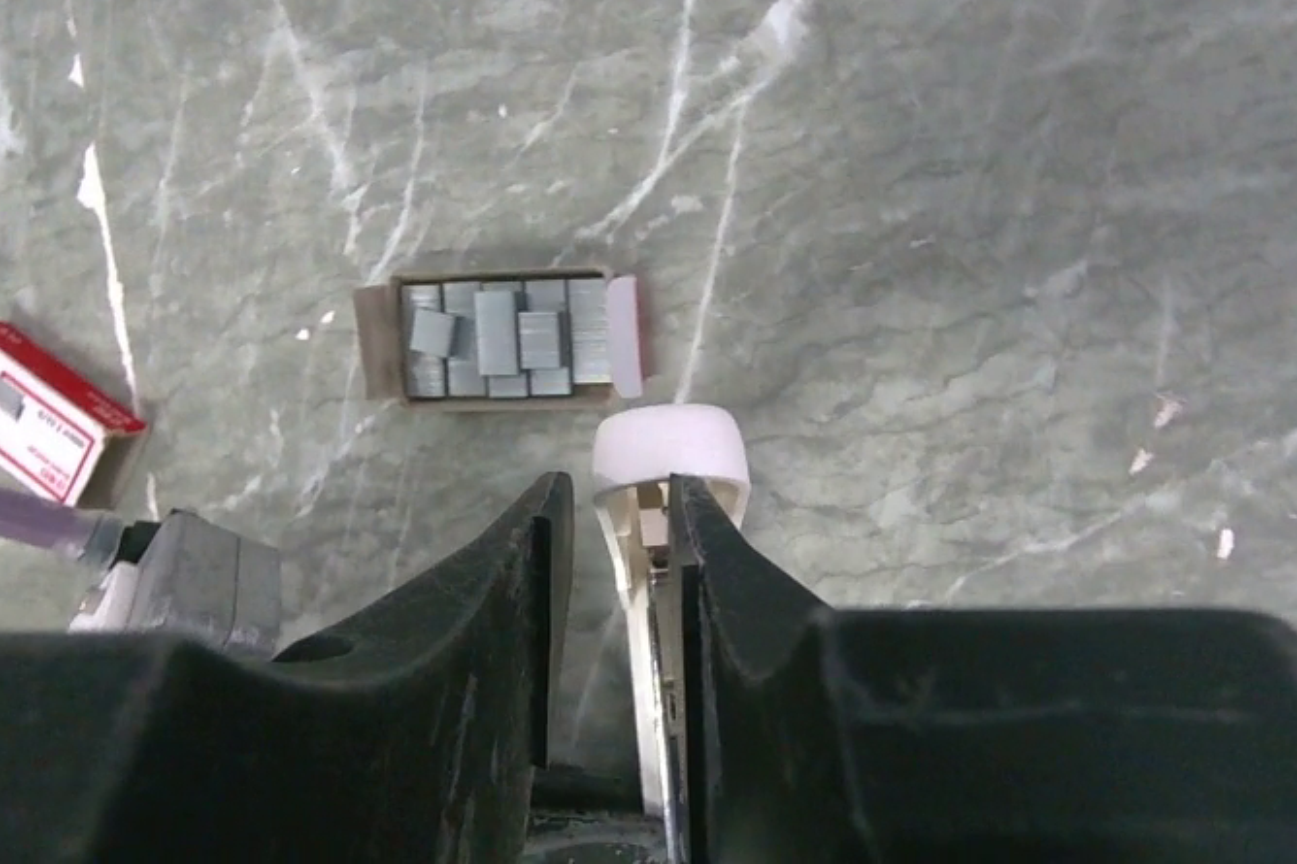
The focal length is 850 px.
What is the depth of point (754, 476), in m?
0.251
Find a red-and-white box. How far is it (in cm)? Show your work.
Pixel: (51, 428)
Endpoints: (1, 465), (70, 369)
Span in the image = √((70 − 1)² + (465 − 369)²) = 118 px
Actual span ≈ 4.0 cm
Depth = focal length × actual span / span in the image = 850 × 4.0 / 118 = 28.8 cm
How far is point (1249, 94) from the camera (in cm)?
21.3
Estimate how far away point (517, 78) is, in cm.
25.0
